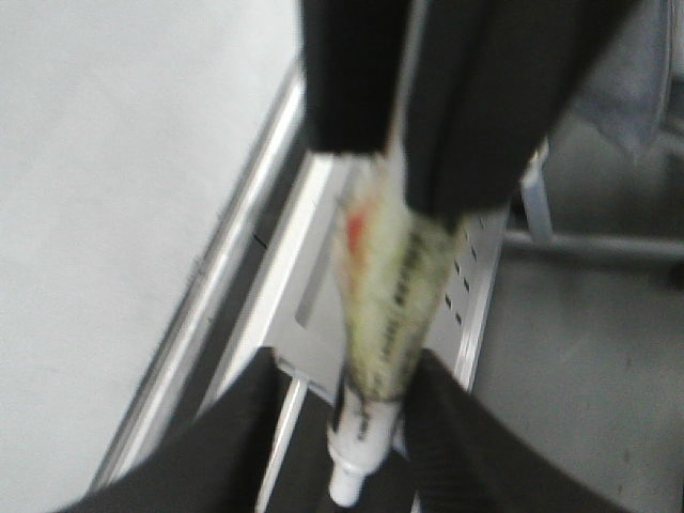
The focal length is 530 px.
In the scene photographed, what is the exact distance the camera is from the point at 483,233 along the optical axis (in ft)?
2.065

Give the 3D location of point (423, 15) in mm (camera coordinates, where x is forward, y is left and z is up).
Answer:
(65, -10, 27)

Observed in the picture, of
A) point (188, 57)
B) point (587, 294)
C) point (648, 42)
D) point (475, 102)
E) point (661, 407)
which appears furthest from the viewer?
point (587, 294)

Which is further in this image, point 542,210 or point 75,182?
point 542,210

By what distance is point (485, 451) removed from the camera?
0.290 feet

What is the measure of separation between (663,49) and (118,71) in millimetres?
549

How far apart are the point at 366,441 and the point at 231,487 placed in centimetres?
3.7

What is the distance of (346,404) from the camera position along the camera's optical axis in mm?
107

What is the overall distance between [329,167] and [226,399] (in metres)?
0.201

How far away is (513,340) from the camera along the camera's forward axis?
36.92 inches

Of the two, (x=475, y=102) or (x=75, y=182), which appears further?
(x=75, y=182)

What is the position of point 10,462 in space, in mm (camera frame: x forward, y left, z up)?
(147, 92, -63)

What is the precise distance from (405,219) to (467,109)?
1.9 centimetres

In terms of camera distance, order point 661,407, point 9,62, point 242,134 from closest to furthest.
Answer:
point 9,62
point 242,134
point 661,407

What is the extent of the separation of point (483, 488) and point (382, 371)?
0.083 ft

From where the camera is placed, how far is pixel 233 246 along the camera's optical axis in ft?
0.714

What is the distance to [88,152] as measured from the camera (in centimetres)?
16.0

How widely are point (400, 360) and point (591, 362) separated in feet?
2.924

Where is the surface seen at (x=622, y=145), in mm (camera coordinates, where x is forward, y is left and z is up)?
(658, -346, 111)

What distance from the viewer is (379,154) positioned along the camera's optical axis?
86 mm

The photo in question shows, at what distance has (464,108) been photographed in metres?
0.063

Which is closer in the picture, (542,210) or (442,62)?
(442,62)

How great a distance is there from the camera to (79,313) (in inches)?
6.36
